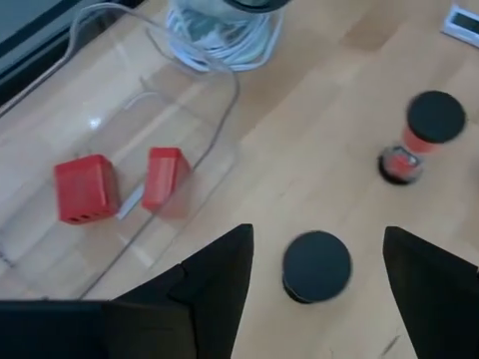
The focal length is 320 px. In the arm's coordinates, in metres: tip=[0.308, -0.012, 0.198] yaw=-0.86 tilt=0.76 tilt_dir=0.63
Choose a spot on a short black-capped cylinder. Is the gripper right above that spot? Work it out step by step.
Short black-capped cylinder: pixel (316, 265)
Where the gripper would land: (292, 278)
Gap right in the picture ≈ 0.016 m
Gap up in the picture ≈ 0.008 m
Picture right, in the arm's axes = (cos(yaw), sin(yaw)) = (cos(-0.86), sin(-0.86)) = (0.652, -0.758)
Picture up, in the arm's axes = (-sin(yaw), cos(yaw)) = (0.758, 0.652)
Move = gap right · picture right + gap up · picture up = 0.016 · (0.652, -0.758) + 0.008 · (0.758, 0.652) = (0.016, -0.007) m
Goal = tip + move = (0.308, -0.012) + (0.016, -0.007) = (0.324, -0.019) m
Distance to move = √(0.016² + (-0.007)²) = 0.017 m
Lined up (within 0.02 m)? 0.017 < 0.02, so yes
